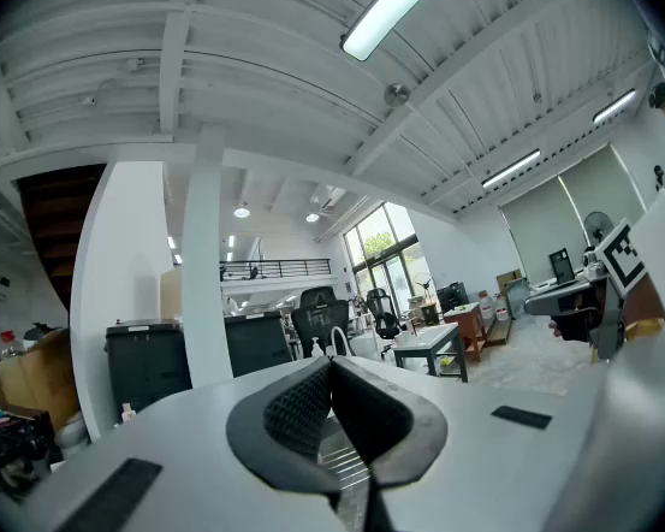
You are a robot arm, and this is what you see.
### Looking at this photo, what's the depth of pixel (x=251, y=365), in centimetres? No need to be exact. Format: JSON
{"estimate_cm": 113}

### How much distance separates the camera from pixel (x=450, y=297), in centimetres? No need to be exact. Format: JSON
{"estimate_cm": 412}

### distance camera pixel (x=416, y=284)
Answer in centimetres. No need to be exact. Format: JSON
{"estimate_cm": 565}

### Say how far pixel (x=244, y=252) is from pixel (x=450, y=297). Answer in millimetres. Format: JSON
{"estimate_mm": 6999}

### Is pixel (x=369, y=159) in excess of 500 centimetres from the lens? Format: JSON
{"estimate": false}

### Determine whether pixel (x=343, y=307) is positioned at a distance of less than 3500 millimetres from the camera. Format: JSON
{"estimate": true}

